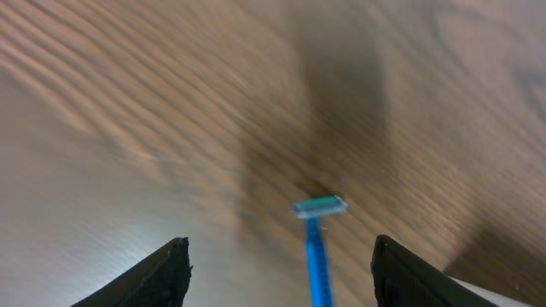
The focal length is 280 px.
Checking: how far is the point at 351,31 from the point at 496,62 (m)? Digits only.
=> 0.142
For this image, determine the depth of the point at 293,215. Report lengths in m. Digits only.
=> 0.200
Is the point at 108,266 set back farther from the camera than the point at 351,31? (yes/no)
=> No
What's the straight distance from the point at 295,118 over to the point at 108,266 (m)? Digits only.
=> 0.161
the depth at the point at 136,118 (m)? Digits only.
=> 0.193
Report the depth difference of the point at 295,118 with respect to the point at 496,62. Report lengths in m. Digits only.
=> -0.039
